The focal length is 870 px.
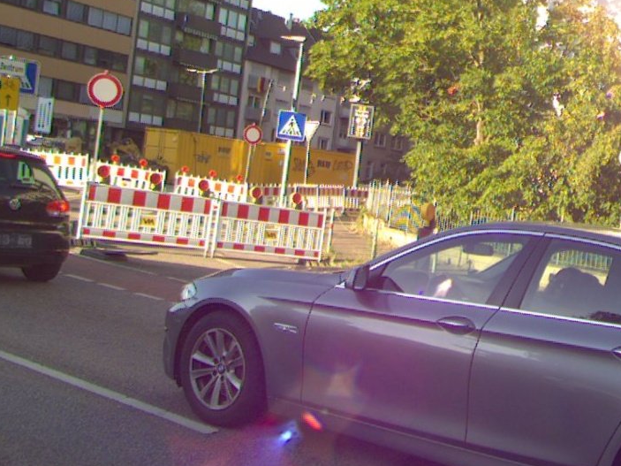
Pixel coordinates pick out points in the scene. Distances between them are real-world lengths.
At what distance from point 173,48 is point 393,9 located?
2283 inches

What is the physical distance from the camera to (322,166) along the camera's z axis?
53.4 m

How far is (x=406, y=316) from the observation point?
15.2 ft

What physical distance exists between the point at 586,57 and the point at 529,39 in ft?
4.50

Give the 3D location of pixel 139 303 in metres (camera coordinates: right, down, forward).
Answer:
(-1.81, 0.74, 10.38)

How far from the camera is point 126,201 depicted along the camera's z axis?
1587cm

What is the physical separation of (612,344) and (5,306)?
270 inches

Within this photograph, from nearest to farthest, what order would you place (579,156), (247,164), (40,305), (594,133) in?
(40,305) → (579,156) → (594,133) → (247,164)

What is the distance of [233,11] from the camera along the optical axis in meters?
79.9

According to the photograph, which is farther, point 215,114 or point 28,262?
point 215,114

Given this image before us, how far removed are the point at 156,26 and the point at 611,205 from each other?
62.0m

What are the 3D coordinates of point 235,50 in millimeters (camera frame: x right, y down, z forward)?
(-6295, -15642, 80670)

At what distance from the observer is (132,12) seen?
72.4 metres

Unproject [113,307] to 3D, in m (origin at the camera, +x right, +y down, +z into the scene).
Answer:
(-2.01, 0.75, 10.05)

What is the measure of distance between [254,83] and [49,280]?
71738 mm

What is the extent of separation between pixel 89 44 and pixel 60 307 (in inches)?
2504

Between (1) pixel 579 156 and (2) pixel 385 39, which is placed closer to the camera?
(1) pixel 579 156

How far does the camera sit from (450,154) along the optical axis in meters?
18.5

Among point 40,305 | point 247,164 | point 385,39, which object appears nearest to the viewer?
point 40,305

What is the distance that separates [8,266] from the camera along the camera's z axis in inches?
410

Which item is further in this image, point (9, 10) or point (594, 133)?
point (9, 10)

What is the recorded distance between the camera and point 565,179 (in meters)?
16.8

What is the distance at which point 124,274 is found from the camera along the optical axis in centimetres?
1291
